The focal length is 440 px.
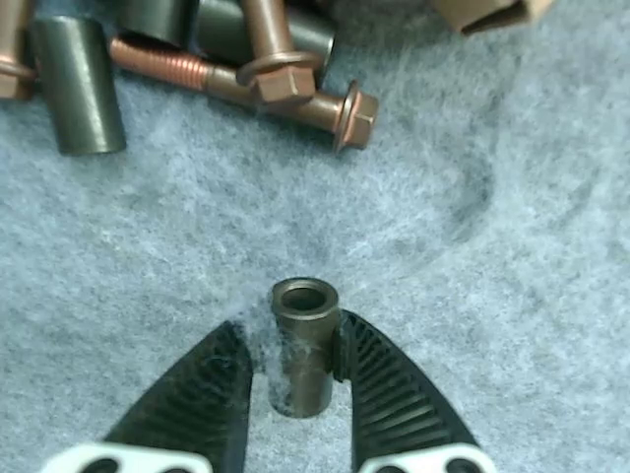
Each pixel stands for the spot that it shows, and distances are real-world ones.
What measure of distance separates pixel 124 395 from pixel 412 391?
11.2 centimetres

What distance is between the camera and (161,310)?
147 millimetres

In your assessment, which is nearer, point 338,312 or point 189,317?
point 338,312

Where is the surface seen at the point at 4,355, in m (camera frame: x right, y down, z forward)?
(-0.111, 0.041, 0.153)

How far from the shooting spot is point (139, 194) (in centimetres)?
13.6

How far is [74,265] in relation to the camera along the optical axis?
143 millimetres

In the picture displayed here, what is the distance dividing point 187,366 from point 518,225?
0.102 meters

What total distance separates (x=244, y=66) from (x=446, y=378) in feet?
0.380

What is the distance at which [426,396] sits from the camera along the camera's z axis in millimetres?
92

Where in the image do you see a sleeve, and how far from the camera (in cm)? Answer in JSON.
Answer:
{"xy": [303, 345], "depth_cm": 10.6}

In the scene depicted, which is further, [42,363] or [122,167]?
[42,363]

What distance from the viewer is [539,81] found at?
0.127 metres

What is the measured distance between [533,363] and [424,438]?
0.082m

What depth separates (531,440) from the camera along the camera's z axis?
160 mm

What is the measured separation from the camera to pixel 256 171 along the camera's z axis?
134 millimetres

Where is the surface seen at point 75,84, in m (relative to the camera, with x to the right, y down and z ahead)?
(-0.064, -0.039, 0.113)

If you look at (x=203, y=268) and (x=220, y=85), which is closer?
(x=220, y=85)

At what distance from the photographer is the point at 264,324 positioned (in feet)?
0.350
